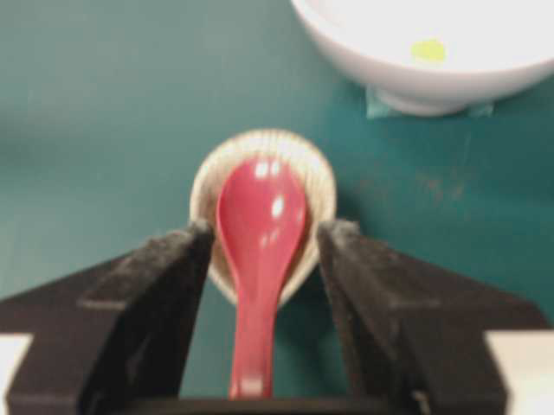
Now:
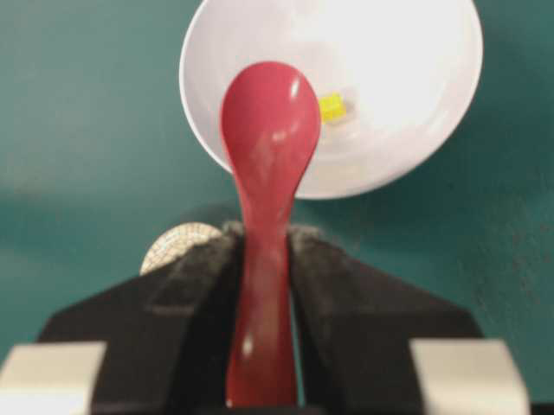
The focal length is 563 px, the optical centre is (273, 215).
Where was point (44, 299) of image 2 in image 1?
[60, 221]
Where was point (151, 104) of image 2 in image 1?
[225, 51]
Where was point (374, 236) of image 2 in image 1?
[484, 185]
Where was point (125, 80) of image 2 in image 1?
[197, 30]
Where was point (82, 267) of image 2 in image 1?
[117, 191]
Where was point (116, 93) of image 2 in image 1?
[185, 39]
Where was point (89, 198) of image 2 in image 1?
[139, 125]
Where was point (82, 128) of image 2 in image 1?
[141, 64]
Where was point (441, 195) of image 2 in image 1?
out of view
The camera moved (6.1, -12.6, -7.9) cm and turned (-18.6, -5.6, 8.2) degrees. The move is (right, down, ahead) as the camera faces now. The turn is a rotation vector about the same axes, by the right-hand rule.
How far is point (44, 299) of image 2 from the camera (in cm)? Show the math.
In image 1: (60, 221)
Lens distortion: small
Without the rotation = (60, 221) rotated by (18.6, 5.6, -8.2) degrees = (103, 63)
Disparity in y = 63 − 299 = -236 px
Pixels from centre = 63 − 215 = -152 px
Depth = (focal length × move down − pixels from centre × move ahead) / disparity = (563 × (-12.6) − (-152) × (-7.9)) / (-236) = (-7093.8 − 1200.8) / (-236) = -8294.6 / (-236) = 35.1 cm
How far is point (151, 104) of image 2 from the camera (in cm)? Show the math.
In image 1: (225, 51)
Lens distortion: small
Without the rotation = (225, 51) rotated by (18.6, 5.6, -8.2) degrees = (236, -168)
Disparity in y = -168 − 104 = -272 px
Pixels from centre = -168 − 215 = -383 px
Depth = (focal length × move down − pixels from centre × move ahead) / disparity = (563 × (-12.6) − (-383) × (-7.9)) / (-272) = (-7093.8 − 3025.7) / (-272) = -10119.5 / (-272) = 37.2 cm
